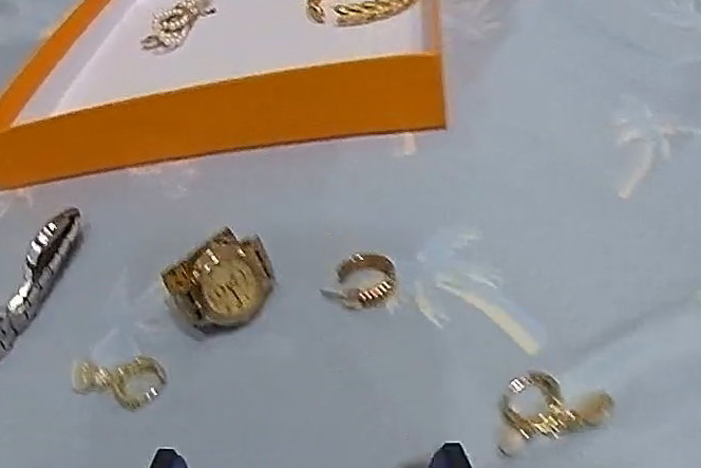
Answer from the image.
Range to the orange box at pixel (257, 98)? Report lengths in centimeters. 23
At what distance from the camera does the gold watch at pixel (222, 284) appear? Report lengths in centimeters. 18
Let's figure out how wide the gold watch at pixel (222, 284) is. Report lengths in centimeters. 3
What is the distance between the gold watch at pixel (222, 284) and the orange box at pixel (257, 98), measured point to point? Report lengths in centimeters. 8
